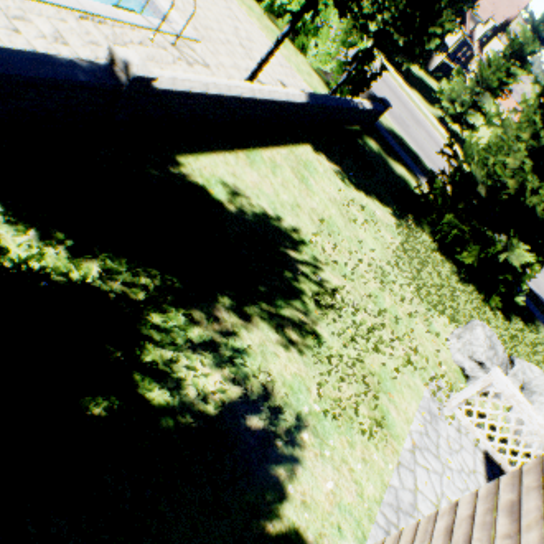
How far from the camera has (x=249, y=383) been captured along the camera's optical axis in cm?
588

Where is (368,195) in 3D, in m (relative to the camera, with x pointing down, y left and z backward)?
(-1.90, -2.55, -13.64)

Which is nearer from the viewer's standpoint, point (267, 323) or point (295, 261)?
point (267, 323)

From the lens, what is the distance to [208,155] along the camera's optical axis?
355 inches

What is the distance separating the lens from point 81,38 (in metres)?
8.73

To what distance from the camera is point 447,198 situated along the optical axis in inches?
564

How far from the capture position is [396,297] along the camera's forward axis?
10.5 meters

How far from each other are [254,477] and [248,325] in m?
2.08

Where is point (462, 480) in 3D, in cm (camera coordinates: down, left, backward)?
(325, -296, -756)

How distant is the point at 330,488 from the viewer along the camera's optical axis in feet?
18.5

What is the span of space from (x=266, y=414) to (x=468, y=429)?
4858 millimetres

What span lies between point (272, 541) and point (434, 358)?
20.0 ft

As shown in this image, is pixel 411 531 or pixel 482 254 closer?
pixel 411 531

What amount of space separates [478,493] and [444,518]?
1.30 ft

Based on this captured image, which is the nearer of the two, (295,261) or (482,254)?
(295,261)

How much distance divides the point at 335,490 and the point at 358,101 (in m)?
12.6

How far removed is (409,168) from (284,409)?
1443 centimetres

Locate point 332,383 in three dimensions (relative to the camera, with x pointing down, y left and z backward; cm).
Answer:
(154, -85, -703)

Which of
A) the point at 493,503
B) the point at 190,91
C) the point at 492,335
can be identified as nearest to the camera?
the point at 493,503

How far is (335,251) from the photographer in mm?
9960

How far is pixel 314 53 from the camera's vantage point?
17.6 m

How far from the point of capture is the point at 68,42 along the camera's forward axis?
8.39 meters

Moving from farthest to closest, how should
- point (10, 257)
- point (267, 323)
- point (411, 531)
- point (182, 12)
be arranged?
point (182, 12)
point (267, 323)
point (10, 257)
point (411, 531)
